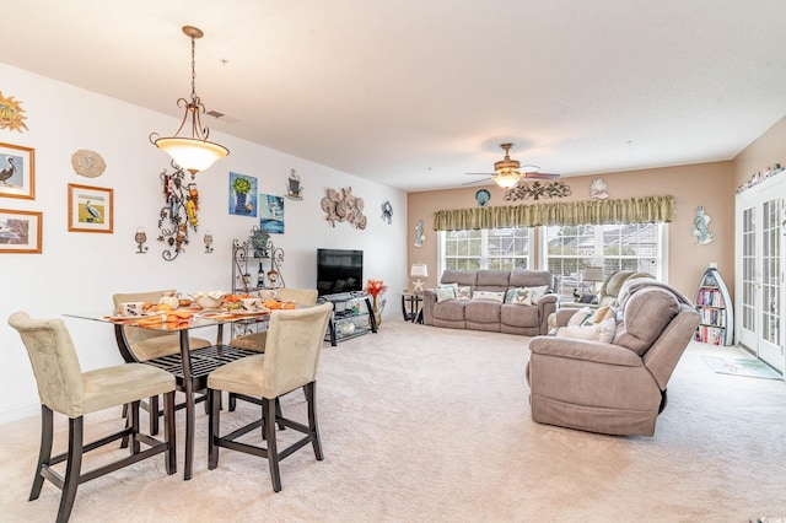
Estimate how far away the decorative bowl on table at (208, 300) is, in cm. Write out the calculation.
Endpoints: (194, 297), (227, 295)
Real size ≈ 21.3 cm
Size in pixels = √((227 − 194)² + (297 − 295)²) = 33 px
Focal length ≈ 400 px
Distance = focal length × real size ÷ size in pixels = 400 × 21.3 ÷ 33 = 258.2 cm
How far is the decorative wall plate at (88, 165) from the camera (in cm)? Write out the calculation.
Endpoints: (71, 164), (106, 164)
Real size ≈ 30.0 cm
Size in pixels = 106 − 71 = 35 px
Distance = focal length × real size ÷ size in pixels = 400 × 30.0 ÷ 35 = 342.9 cm
